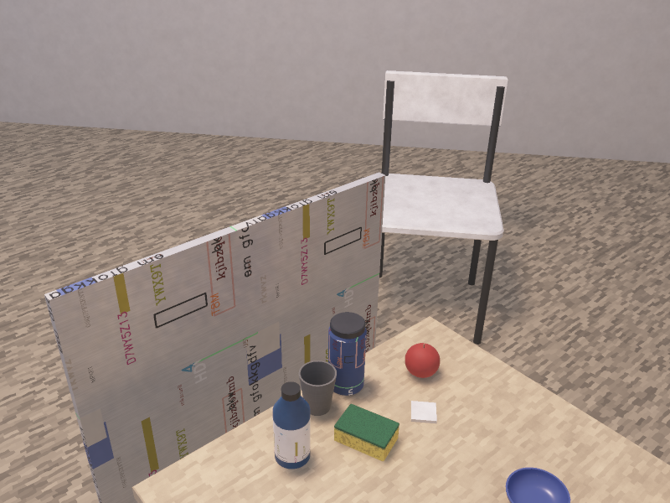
Query: Tell me how far into the scene the jar seen at [347, 351] sits, measured from the camera. Measure in cm. Digits only.
Result: 114.8
Query: Along the viewing direction, how far away is the cup seen at [317, 392]? Measure in cm. Digits only.
Result: 112.6
Query: So how far away from us is the sponge seen at [366, 432] in this picture? Measure in cm. Digits only.
Result: 108.6
Query: dist the sponge seen at [366, 432] to pixel [235, 298]? Measure in cm. Digits only.
Result: 36.2
Query: Depth check: which is nearer the camera, pixel [0, 377] or pixel [314, 372]?
Result: pixel [314, 372]
Query: So how far is the jar seen at [347, 351] from the tile seen at [423, 412]? Measure in cm. Digits only.
Result: 17.7
Query: which one closer to camera, pixel [314, 215] or pixel [5, 391]?
Result: pixel [314, 215]
